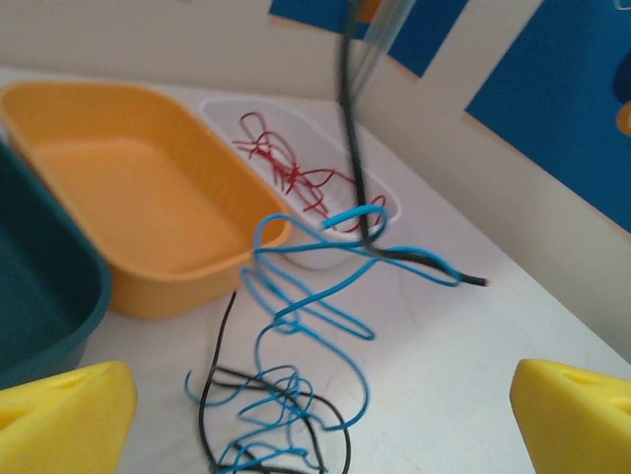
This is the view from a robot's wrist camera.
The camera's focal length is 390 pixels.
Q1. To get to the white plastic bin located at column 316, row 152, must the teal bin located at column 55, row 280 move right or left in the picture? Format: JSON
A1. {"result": "right"}

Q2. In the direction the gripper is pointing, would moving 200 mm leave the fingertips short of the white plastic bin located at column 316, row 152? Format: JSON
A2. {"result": true}

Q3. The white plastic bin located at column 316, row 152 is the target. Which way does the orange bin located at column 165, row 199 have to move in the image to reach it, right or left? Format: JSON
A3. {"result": "right"}

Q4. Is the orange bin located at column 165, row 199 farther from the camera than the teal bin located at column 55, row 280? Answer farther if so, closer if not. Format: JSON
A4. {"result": "farther"}

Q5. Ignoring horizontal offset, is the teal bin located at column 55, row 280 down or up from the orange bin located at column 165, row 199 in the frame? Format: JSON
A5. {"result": "down"}

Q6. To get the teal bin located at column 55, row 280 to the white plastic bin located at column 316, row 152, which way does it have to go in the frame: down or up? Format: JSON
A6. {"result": "up"}

